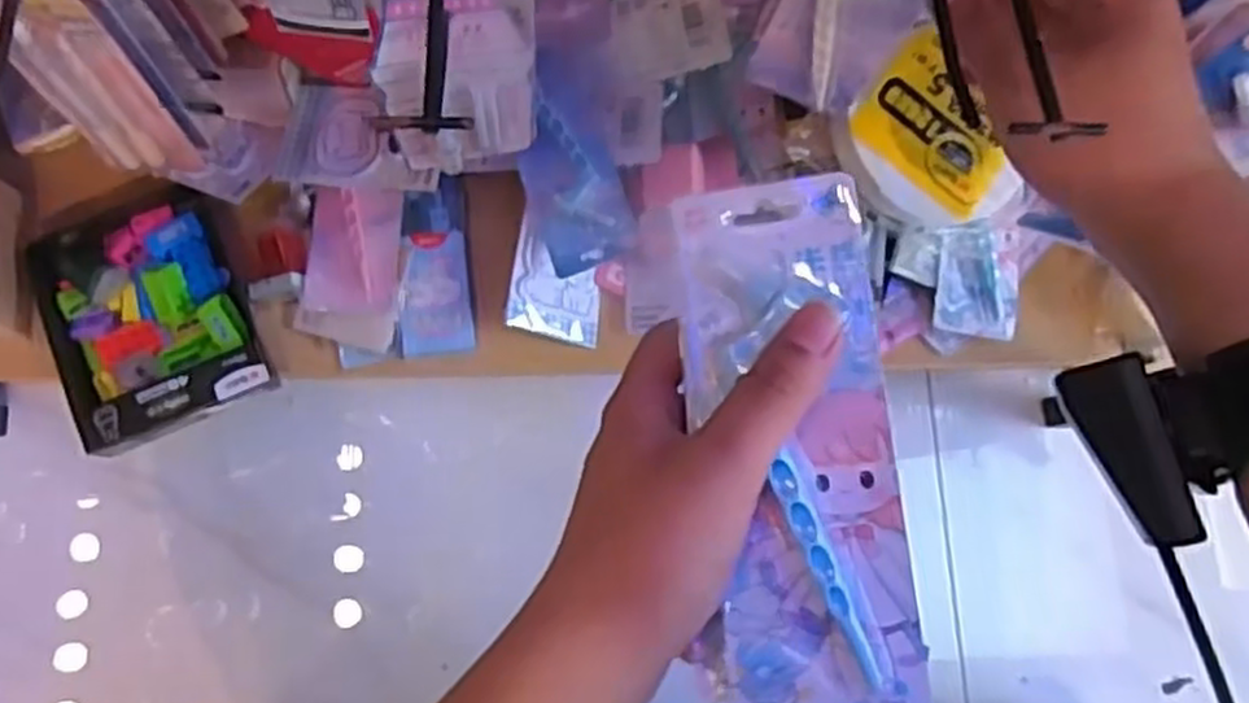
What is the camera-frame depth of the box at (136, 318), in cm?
66.6
